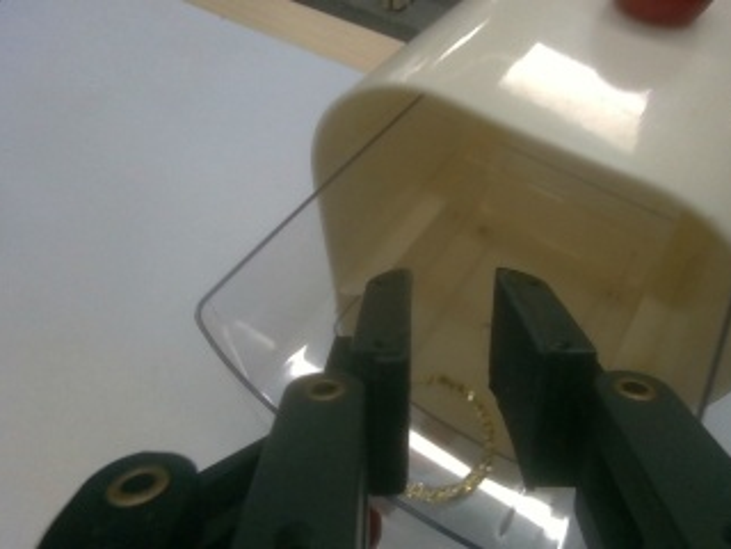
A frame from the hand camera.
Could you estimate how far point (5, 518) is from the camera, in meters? Approx. 0.260 m
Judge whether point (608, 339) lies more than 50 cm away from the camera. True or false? False
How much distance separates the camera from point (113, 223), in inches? Approx. 14.5 in
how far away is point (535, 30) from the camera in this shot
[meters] Approx. 0.122 m
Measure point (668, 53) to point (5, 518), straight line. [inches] Approx. 13.3 in
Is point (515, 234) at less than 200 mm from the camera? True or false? False
